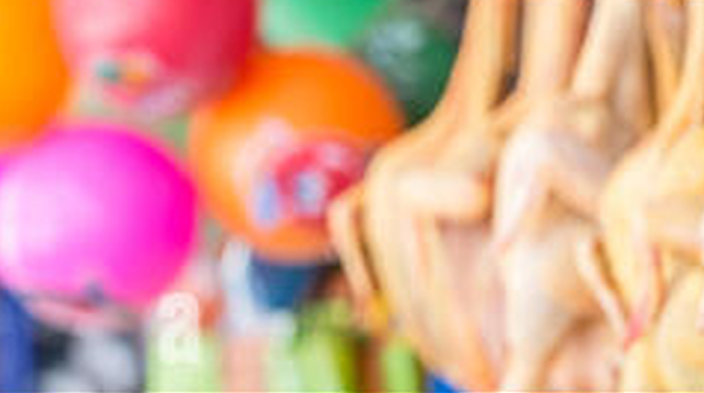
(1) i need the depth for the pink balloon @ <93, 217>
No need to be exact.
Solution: The z-distance from the camera to the pink balloon @ <93, 217> is 288 cm.
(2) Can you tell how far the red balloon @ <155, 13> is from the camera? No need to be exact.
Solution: The distance from the camera to the red balloon @ <155, 13> is 282 cm.
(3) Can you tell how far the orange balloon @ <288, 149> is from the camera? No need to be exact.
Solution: The distance between the lens and the orange balloon @ <288, 149> is 287 cm.
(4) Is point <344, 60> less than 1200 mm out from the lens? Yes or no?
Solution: no
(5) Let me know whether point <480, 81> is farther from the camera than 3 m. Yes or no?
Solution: no
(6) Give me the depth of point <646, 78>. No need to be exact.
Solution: From the lens, point <646, 78> is about 231 cm away.
